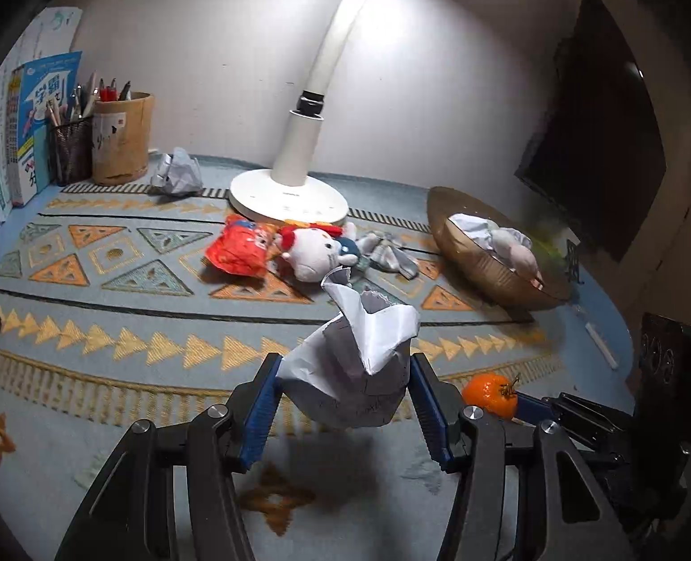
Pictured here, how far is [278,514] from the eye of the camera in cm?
9.9

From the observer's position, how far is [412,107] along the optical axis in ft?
1.23

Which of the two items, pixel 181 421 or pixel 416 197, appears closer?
pixel 181 421

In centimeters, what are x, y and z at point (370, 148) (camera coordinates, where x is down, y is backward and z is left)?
(-21.8, -41.5, -4.2)

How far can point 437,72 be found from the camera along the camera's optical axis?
33.4 centimetres

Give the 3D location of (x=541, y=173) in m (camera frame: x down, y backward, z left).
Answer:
(-0.198, -0.380, -0.357)

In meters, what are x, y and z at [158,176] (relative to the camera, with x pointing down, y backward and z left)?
(-0.124, -0.252, 0.220)

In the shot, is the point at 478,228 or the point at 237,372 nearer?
the point at 237,372

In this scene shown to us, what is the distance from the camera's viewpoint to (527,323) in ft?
1.08

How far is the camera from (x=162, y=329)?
156mm

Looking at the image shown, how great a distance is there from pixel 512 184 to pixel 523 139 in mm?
111

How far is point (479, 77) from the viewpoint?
343 millimetres

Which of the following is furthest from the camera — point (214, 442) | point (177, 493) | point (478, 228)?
point (478, 228)

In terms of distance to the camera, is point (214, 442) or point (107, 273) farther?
point (107, 273)

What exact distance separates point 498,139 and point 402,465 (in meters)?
0.57

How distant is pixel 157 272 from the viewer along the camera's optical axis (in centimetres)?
18.9

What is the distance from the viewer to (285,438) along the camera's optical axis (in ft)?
0.44

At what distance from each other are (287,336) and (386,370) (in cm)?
11.5

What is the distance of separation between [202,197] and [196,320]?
0.620 feet

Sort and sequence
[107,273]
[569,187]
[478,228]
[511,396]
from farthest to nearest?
[569,187], [478,228], [107,273], [511,396]

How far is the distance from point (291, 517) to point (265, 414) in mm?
78

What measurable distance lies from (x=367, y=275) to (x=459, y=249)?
111 mm

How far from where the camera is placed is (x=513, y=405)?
13.6 cm
